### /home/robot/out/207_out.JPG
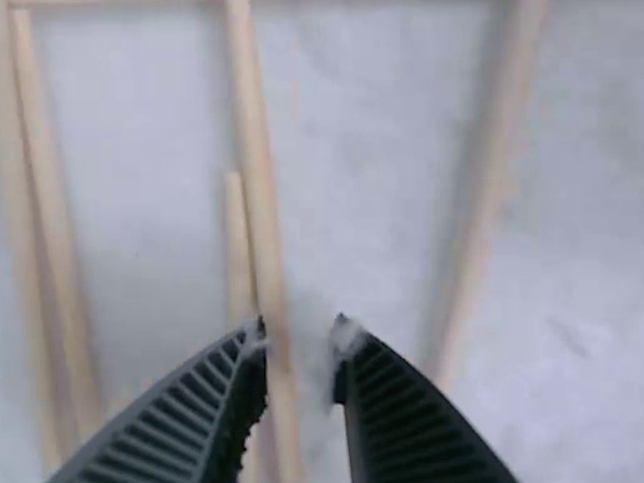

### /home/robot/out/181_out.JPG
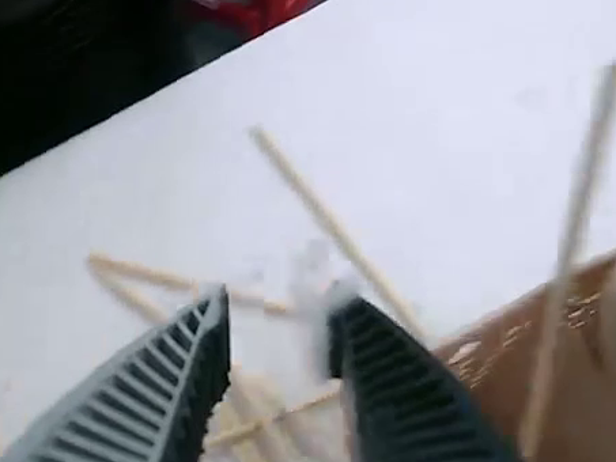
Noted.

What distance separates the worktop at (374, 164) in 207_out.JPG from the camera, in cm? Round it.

12cm

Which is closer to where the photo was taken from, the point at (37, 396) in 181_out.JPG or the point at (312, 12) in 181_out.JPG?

The point at (37, 396) in 181_out.JPG

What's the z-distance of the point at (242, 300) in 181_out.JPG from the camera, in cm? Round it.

37cm

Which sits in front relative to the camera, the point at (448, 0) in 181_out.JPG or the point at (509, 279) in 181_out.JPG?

The point at (509, 279) in 181_out.JPG

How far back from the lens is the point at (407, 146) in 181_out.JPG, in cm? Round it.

42cm

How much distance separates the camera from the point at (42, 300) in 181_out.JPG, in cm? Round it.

38cm

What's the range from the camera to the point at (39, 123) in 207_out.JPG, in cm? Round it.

12cm

